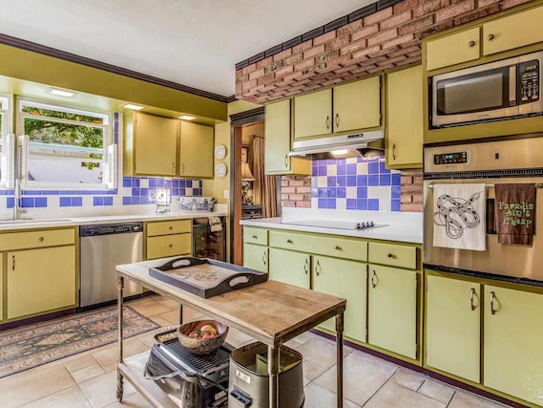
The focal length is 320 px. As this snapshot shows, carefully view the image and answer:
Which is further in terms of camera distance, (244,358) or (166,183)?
(166,183)

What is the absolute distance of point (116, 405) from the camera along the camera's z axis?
1857 mm

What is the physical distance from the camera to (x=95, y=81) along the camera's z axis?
3.32m

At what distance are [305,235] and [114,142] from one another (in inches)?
111

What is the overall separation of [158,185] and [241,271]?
332 centimetres

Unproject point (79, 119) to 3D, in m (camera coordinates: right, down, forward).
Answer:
(-2.30, -1.01, 3.90)

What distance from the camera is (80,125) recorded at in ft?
12.8

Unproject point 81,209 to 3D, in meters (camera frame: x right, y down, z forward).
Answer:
(-2.24, 0.07, 3.84)

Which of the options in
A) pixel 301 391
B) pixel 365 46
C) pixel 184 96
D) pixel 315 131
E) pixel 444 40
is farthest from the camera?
pixel 184 96

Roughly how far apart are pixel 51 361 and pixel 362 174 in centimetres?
294

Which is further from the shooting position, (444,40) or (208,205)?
(208,205)

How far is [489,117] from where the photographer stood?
1.85 m

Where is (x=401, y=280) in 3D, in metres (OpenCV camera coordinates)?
(0.90, 0.53, 2.24)

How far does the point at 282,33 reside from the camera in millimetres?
2767

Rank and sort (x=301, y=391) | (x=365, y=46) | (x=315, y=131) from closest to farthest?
(x=301, y=391), (x=365, y=46), (x=315, y=131)

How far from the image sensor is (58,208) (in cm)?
367

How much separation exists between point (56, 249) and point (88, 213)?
2.92 feet

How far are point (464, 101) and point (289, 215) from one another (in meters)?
2.17

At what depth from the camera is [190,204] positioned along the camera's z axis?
4.63 m

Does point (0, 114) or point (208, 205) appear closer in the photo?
point (0, 114)

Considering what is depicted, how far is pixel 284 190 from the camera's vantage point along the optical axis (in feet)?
12.5

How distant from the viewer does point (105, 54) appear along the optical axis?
10.4 ft

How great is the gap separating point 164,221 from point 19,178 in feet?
4.90
